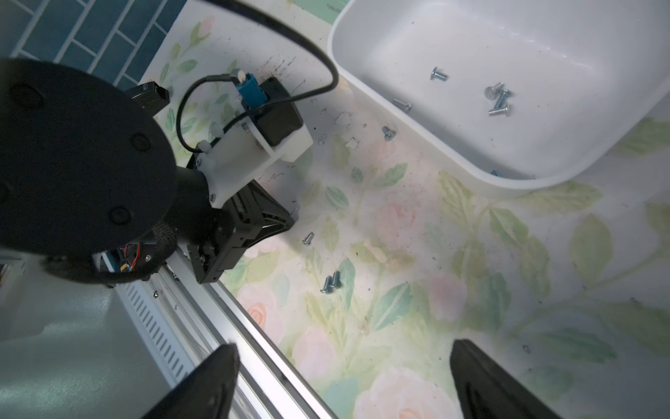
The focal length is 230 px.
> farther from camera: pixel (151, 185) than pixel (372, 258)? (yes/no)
no
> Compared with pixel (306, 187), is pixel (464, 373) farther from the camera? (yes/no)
no
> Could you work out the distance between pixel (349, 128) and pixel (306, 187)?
8.6 cm
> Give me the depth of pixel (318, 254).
27.0 cm
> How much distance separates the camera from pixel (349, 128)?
28.9 cm
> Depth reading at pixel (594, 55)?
21.0 cm
